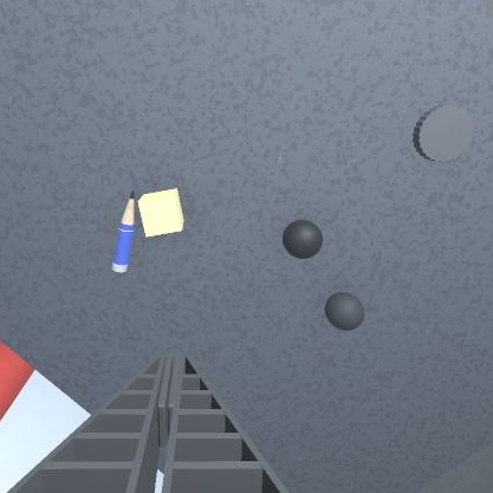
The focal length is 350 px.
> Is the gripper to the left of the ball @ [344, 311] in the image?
yes
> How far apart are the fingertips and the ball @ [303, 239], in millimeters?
That's about 264 mm.
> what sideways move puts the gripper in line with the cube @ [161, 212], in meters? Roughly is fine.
My estimate is 0.03 m left.
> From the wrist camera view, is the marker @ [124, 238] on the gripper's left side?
yes
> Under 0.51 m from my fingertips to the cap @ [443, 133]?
yes
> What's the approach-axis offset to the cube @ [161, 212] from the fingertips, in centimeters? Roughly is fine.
Close to 24 cm.
